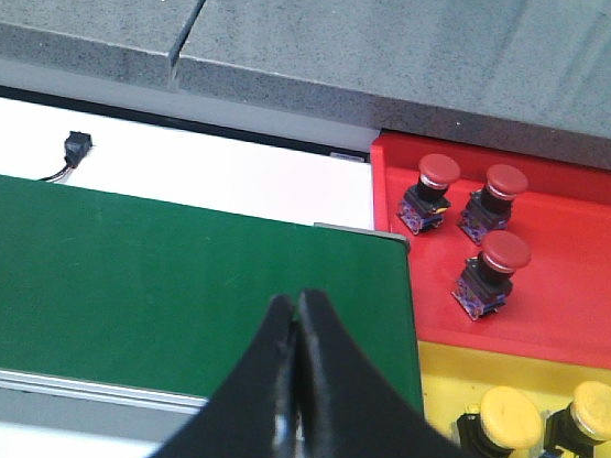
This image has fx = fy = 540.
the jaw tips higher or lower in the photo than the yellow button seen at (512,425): higher
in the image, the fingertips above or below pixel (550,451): above
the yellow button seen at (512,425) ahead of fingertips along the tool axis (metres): 0.158
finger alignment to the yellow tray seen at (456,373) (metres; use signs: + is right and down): [+0.122, +0.213]
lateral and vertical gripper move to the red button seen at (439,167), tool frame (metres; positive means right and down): [+0.127, +0.085]
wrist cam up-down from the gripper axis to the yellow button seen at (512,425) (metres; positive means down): +0.176
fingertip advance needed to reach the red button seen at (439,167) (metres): 0.369
